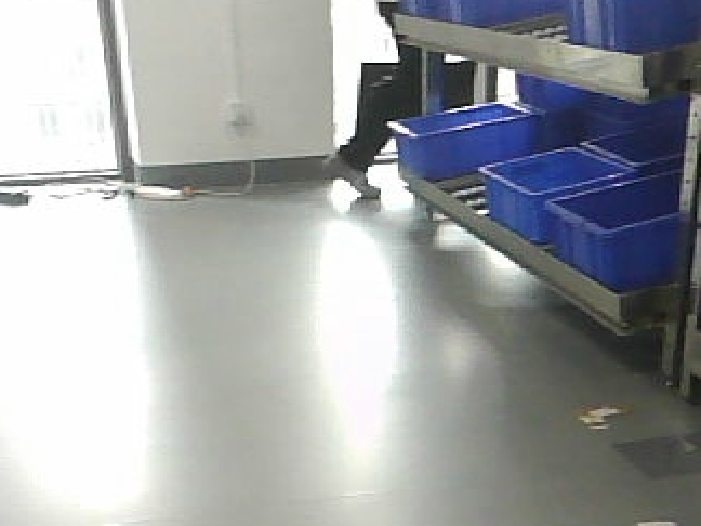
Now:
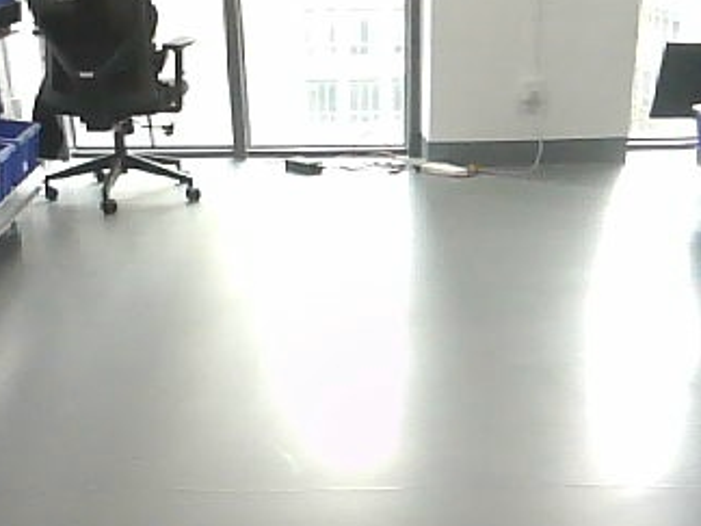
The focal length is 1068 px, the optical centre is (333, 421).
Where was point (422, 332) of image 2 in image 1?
[146, 359]
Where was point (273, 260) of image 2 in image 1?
out of view
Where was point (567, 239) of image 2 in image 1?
[283, 256]
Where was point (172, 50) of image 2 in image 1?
out of view
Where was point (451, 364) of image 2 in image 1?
[177, 390]
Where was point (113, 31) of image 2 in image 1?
out of view
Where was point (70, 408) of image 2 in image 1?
out of view
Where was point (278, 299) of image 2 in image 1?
out of view
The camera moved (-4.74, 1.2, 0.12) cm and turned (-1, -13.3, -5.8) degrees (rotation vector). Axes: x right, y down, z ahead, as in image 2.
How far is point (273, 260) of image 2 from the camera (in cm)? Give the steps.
Match in image 1: out of view, so can't triangulate
Depth ≈ 342.8 cm
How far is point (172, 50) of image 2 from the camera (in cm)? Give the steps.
Match in image 1: out of view, so can't triangulate
Depth ≈ 417.1 cm
